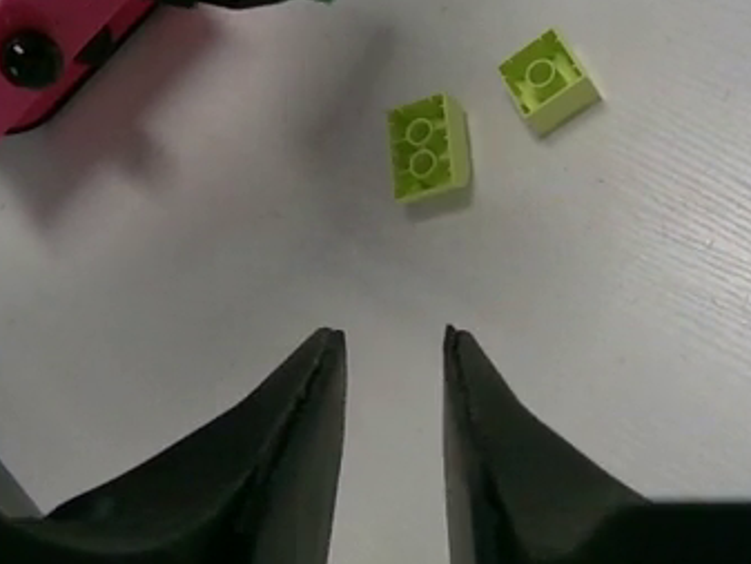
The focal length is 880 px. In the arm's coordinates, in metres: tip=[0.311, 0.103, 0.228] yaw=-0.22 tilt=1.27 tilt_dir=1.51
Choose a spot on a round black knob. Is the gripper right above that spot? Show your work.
Round black knob: pixel (32, 59)
Going straight down, the gripper lands at: (673, 469)
Offset right in the picture: about -0.270 m
Offset up in the picture: about 0.197 m
Picture right, in the arm's axes = (cos(yaw), sin(yaw)) = (cos(-0.22), sin(-0.22)) = (0.976, -0.218)
Picture up, in the arm's axes = (-sin(yaw), cos(yaw)) = (0.218, 0.976)
Move = offset right * picture right + offset up * picture up = -0.270 * (0.976, -0.218) + 0.197 * (0.218, 0.976) = (-0.221, 0.251) m
Goal = tip + move = (0.311, 0.103) + (-0.221, 0.251) = (0.090, 0.354) m
Distance to move = sqrt((-0.221)^2 + 0.251^2) = 0.334 m
Lined up (within 0.02 m)? 0.334 >= 0.02, so no
